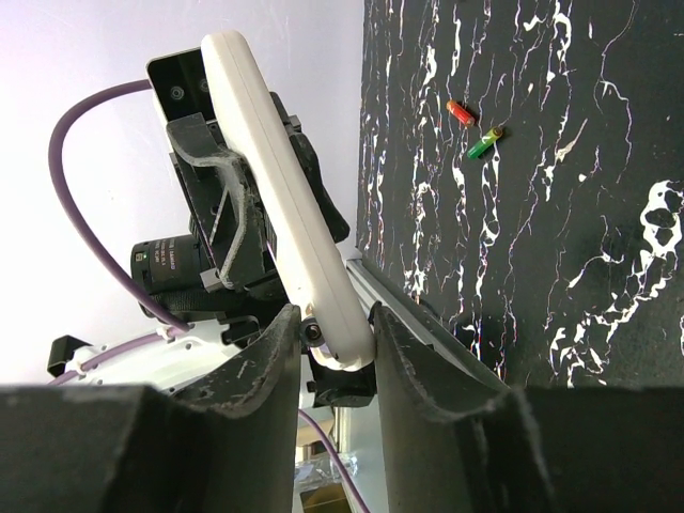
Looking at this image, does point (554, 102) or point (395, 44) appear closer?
point (554, 102)

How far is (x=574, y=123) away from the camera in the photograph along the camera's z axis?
0.957 feet

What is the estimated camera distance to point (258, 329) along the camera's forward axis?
34.1 cm

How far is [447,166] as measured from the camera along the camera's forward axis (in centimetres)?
45.8

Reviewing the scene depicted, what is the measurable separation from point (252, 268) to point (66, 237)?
63.5cm

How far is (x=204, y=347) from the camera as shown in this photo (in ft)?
1.154

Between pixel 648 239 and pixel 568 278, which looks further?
pixel 568 278

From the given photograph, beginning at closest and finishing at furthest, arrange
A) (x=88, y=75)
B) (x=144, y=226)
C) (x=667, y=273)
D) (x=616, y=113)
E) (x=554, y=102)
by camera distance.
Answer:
1. (x=667, y=273)
2. (x=616, y=113)
3. (x=554, y=102)
4. (x=88, y=75)
5. (x=144, y=226)

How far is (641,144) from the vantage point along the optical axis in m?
0.247

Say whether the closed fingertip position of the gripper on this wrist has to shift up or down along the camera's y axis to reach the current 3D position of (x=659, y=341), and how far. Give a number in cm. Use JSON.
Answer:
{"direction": "down", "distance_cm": 2.8}

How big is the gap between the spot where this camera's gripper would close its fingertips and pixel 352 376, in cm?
36.6

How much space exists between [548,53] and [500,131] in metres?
0.071

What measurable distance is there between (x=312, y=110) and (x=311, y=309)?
0.639 m

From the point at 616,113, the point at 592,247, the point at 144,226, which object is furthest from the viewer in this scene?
the point at 144,226

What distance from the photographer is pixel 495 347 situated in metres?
0.400

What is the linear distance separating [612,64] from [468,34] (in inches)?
6.97

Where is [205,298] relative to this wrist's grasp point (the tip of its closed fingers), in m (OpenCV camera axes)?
(-0.099, 0.008, 0.150)

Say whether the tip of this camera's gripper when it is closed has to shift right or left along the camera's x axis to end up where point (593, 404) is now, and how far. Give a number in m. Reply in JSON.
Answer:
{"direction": "right", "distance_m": 0.022}

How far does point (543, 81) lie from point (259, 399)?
33.7cm

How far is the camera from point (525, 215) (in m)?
0.347

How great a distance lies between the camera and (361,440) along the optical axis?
0.838 m

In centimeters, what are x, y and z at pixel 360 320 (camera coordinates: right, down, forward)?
(0.5, 1.9, 13.4)

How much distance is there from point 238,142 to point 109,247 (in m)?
0.650

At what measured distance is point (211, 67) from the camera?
156mm

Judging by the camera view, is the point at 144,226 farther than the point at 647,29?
Yes

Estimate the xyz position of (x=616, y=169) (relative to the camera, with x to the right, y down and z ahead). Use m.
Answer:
(0.172, -0.058, 0.264)

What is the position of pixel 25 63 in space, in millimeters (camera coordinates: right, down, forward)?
(-454, -279, 586)
